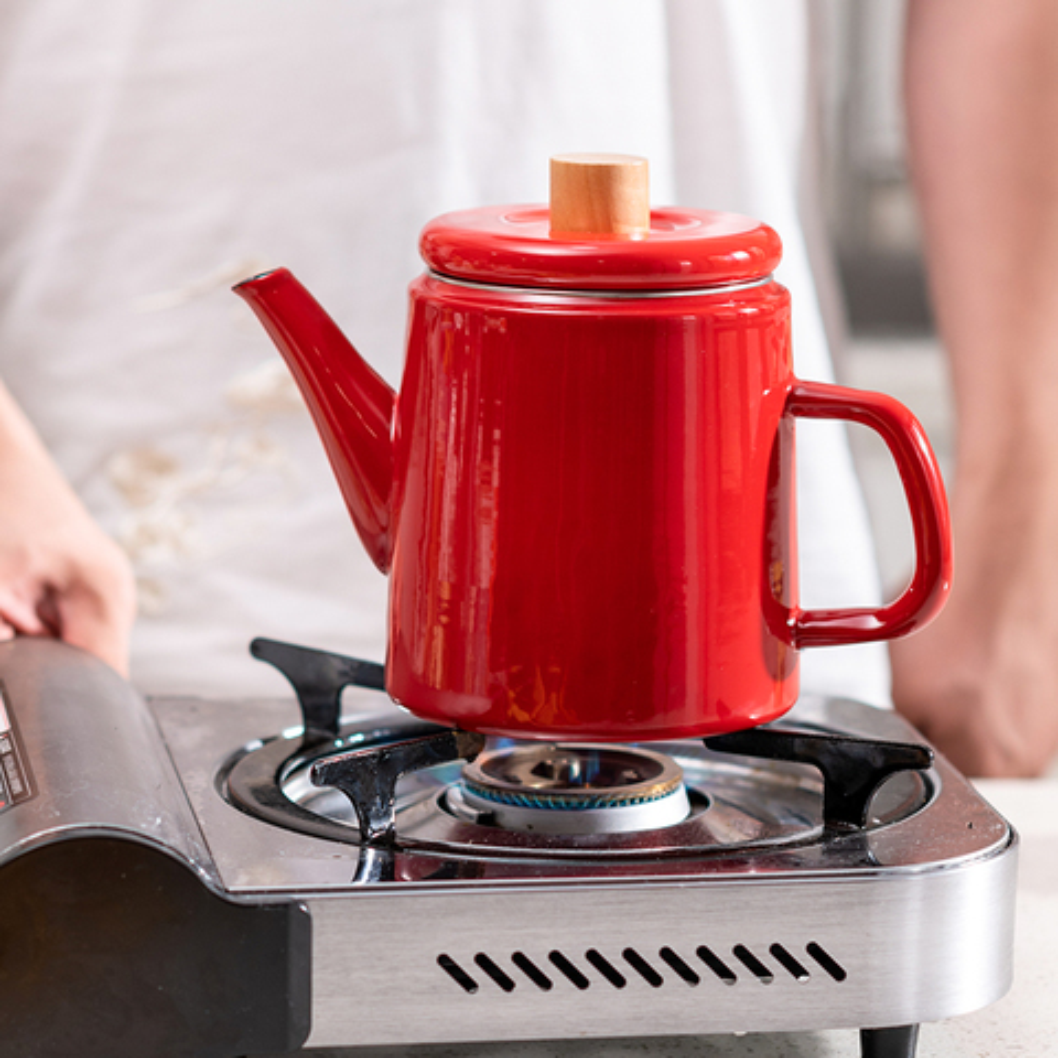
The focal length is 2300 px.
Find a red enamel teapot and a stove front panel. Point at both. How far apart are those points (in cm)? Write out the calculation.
Red enamel teapot: pixel (594, 468), depth ≈ 64.8 cm
Stove front panel: pixel (660, 957), depth ≈ 65.3 cm
Offset across the image ≈ 14.0 cm
Depth offset = 65.3 − 64.8 = 0.5 cm
Total distance = √(offset across the image² + depth offset²) = √(14.0² + 0.5²) = 14.0 cm
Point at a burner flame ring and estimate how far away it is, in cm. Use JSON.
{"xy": [576, 787], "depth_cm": 72.5}
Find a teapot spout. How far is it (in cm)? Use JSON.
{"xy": [336, 400], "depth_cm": 71.3}
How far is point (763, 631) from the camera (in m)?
0.678
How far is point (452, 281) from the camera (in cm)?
66.4
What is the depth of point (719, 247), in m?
0.647
